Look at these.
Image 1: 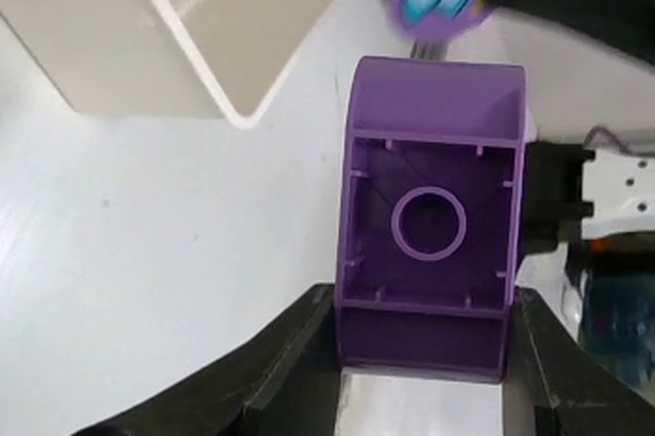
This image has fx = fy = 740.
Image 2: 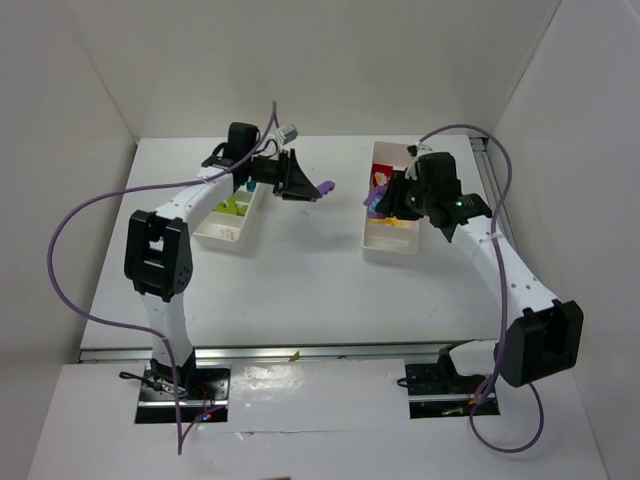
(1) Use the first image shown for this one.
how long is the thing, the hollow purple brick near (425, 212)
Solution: roughly 5.7 cm
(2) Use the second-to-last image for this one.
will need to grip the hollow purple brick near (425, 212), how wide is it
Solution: roughly 3.1 cm
